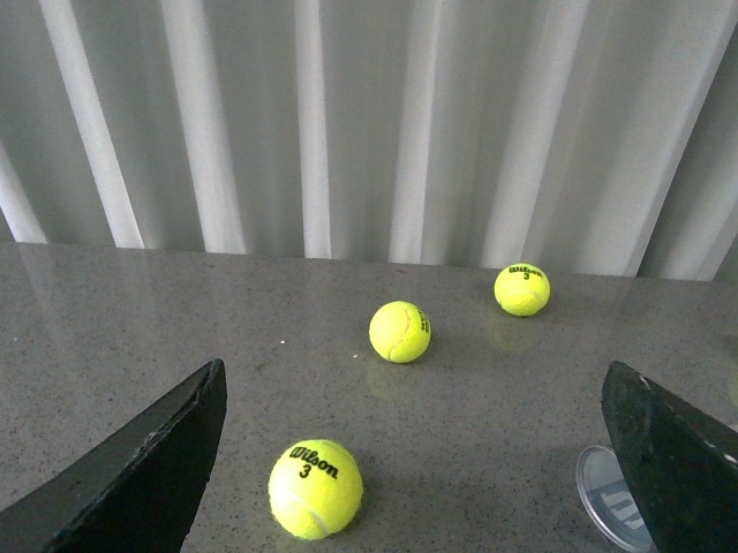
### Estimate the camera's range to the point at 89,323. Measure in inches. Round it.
Roughly 21 in.

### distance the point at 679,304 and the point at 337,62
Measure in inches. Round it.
That's roughly 23 in.

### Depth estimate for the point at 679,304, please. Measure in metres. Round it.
The point at 679,304 sits about 0.66 m away.

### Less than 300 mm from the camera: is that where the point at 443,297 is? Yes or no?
no

